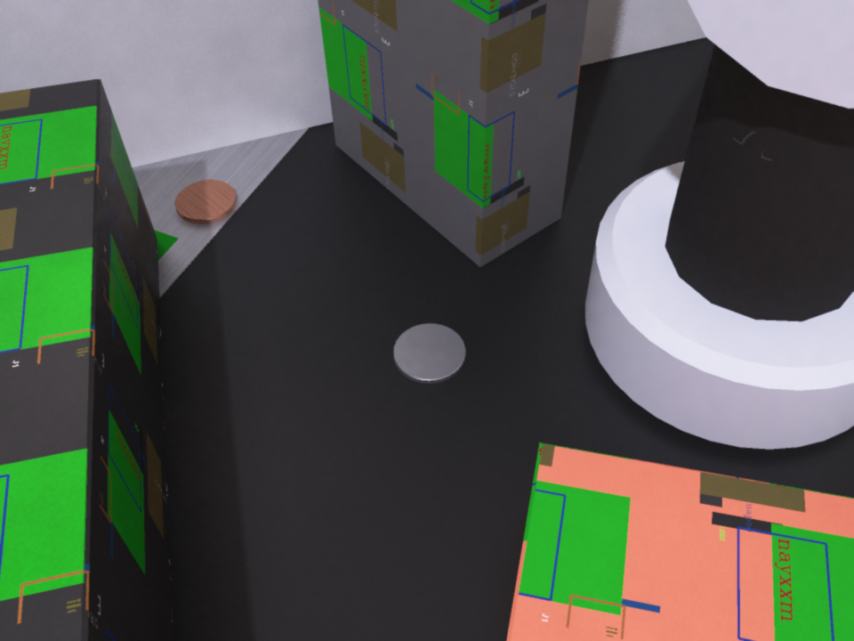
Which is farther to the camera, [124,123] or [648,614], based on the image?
[124,123]

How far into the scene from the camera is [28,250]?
20.6 centimetres

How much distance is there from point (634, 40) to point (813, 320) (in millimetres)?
178

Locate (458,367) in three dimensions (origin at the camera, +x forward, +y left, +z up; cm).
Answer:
(26.0, -0.9, -1.4)

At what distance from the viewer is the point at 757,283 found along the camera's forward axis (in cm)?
21.8

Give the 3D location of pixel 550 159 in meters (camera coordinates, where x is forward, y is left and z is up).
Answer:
(0.276, -0.039, 0.050)

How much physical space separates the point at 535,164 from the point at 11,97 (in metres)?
0.152

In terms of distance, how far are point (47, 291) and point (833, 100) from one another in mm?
168

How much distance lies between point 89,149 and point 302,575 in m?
0.123

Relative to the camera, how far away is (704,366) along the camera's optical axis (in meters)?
0.221

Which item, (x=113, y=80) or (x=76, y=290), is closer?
(x=76, y=290)

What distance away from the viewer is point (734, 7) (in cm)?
16.3

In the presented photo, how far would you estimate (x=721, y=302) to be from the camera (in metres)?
0.229

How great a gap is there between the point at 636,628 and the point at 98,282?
0.459 feet

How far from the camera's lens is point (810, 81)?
164 mm

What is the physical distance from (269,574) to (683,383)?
4.60 inches

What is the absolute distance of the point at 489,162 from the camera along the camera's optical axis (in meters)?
0.257

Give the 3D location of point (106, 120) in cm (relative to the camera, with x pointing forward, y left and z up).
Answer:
(24.8, 9.0, 5.6)

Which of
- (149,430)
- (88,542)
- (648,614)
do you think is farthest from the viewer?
(149,430)

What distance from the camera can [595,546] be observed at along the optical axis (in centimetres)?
19.1

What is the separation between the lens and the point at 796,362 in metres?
0.218

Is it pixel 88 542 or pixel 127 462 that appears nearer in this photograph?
pixel 88 542

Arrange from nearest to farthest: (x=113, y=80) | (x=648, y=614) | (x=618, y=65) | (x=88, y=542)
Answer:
(x=88, y=542) < (x=648, y=614) < (x=113, y=80) < (x=618, y=65)
